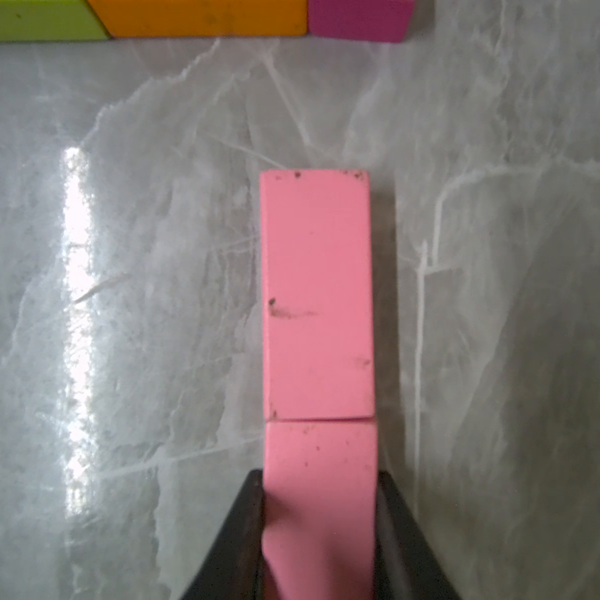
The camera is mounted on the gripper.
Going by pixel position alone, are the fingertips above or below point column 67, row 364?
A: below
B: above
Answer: A
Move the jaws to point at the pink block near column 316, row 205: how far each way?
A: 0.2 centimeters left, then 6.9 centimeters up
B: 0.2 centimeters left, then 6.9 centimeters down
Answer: A
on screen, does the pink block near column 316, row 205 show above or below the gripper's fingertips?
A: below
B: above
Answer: B
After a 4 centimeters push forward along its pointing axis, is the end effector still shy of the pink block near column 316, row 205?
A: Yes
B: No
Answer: B
